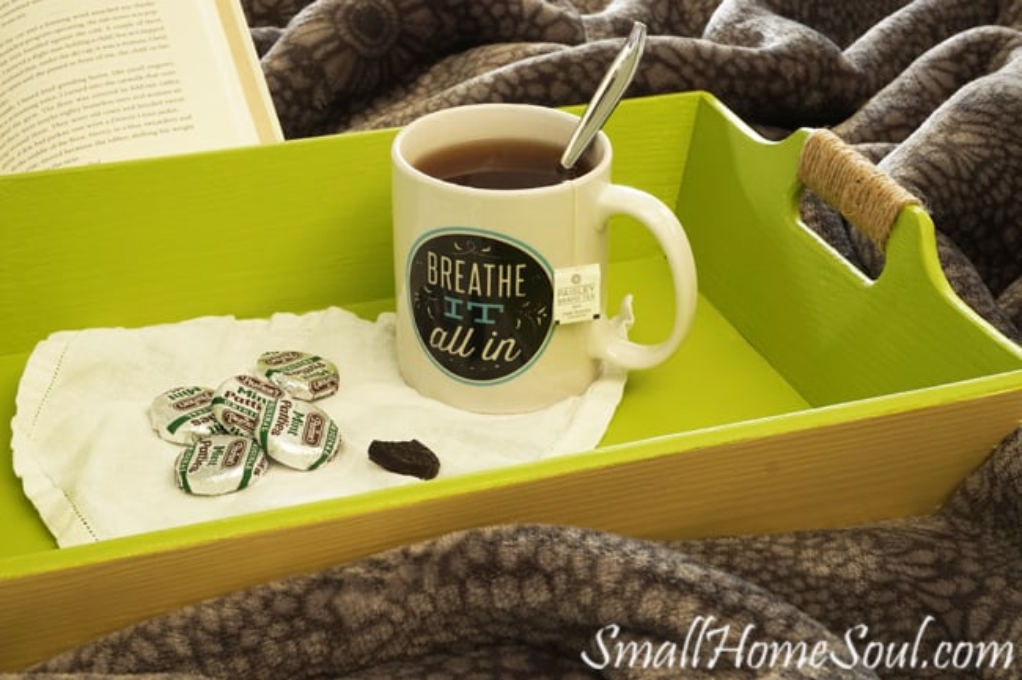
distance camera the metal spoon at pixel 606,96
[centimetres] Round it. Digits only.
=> 72
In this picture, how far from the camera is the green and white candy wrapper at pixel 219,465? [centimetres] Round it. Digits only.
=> 70
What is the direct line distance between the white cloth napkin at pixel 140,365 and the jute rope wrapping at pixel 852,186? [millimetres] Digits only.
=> 317
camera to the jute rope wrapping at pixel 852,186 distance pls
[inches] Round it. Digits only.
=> 30
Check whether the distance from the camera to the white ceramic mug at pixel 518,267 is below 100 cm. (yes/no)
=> yes
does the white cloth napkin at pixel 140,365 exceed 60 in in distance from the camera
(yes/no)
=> no
